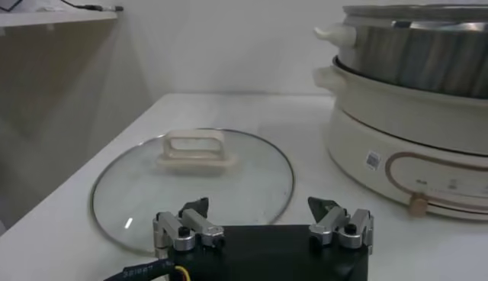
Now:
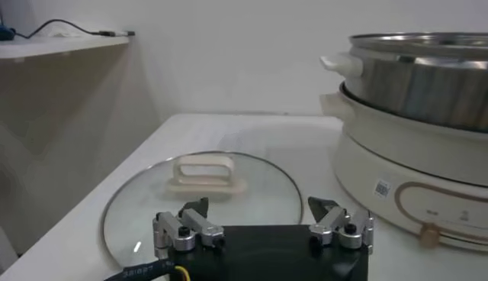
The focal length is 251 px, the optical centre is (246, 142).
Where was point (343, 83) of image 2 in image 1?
[336, 56]
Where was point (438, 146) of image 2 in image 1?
[430, 115]
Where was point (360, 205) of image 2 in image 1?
[351, 177]
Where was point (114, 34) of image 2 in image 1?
[101, 9]
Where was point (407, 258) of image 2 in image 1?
[396, 227]
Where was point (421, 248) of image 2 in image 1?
[409, 218]
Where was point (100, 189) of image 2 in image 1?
[89, 165]
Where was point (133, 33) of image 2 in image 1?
[122, 9]
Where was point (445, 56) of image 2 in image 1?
[441, 19]
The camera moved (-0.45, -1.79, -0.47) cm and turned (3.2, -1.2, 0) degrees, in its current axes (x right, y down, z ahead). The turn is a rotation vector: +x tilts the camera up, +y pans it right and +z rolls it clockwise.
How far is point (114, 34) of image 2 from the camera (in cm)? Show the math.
Same point in image 1: (101, 9)
Lens distortion: small
With the camera's turn undone = (101, 9) rotated by (-3.2, 1.2, 0) degrees = (112, 28)
Shift in y = 28 - 34 = -6 px, too small to triangulate
Estimated depth ≈ 61.0 cm
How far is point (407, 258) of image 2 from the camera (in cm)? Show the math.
Same point in image 1: (396, 227)
Lens distortion: small
With the camera's turn undone = (396, 227) rotated by (-3.2, 1.2, 0) degrees = (406, 244)
Shift in y = 244 - 258 = -14 px
Pixels from centre = 244 - 142 = 102 px
Depth = (focal length × move down - pixels from centre × move ahead) / shift = (251 × (-1.79) - 102 × (-0.47)) / (-14) = (-449.29 - (-47.94)) / (-14) = -401.35 / (-14) = 28.7 cm
